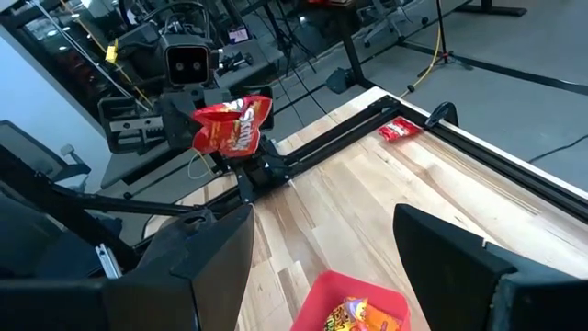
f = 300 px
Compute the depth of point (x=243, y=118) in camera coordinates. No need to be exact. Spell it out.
Twenty-five centimetres
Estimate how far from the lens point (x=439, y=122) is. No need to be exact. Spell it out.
Sixty-two centimetres
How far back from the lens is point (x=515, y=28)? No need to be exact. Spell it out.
Two hundred forty-two centimetres
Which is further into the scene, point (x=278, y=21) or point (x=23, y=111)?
Point (x=278, y=21)
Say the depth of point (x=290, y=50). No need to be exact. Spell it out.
Three hundred sixty centimetres
